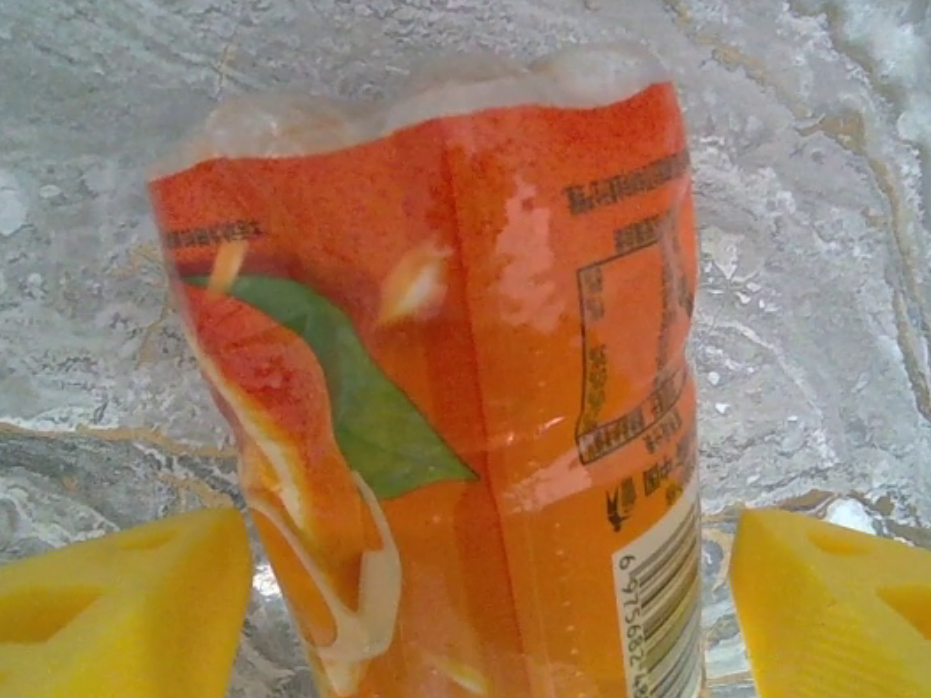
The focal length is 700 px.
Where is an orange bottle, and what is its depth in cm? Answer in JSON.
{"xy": [433, 287], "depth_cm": 5.9}
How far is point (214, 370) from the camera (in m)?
0.073
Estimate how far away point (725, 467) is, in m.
0.145
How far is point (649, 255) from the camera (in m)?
0.066
